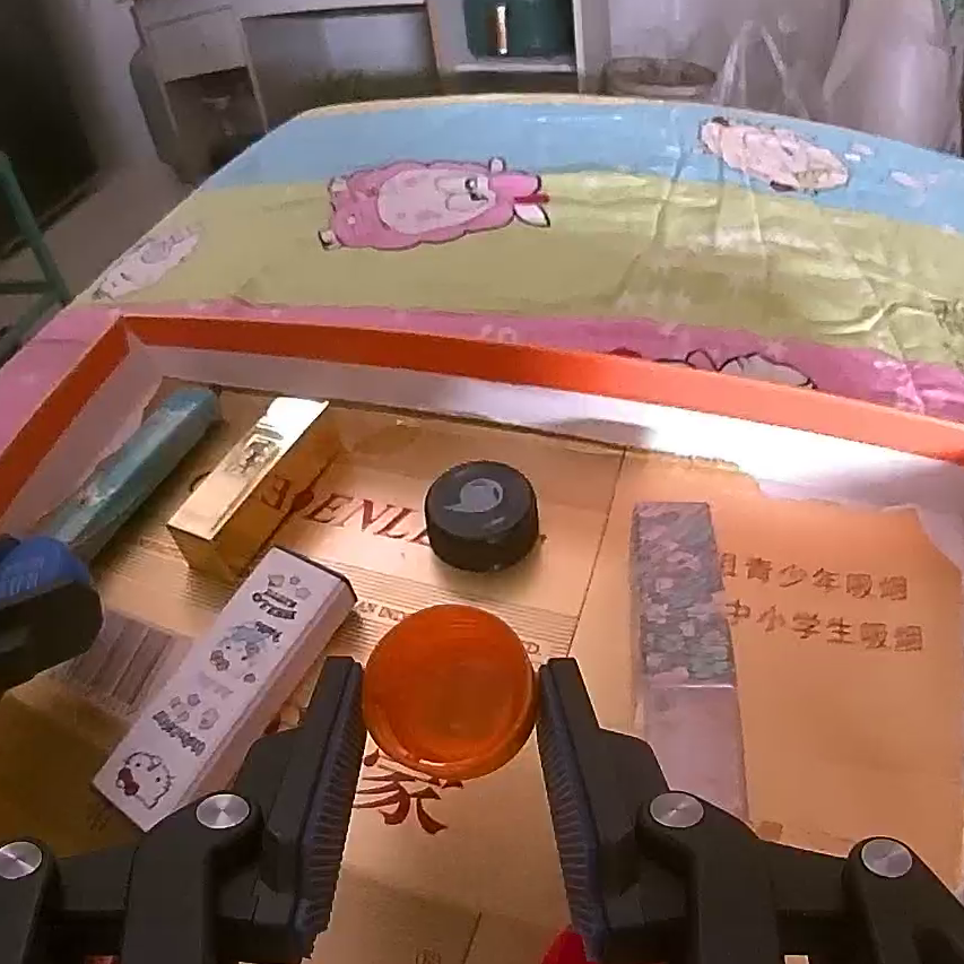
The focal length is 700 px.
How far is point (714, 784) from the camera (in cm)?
11.5
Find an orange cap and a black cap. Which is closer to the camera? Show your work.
Orange cap: at (446, 684), depth ≈ 11.6 cm
Black cap: at (478, 505), depth ≈ 18.0 cm
Comparison: 11.6 < 18.0
Closer to the camera: orange cap
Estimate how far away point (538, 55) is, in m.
1.353
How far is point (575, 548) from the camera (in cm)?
18.1
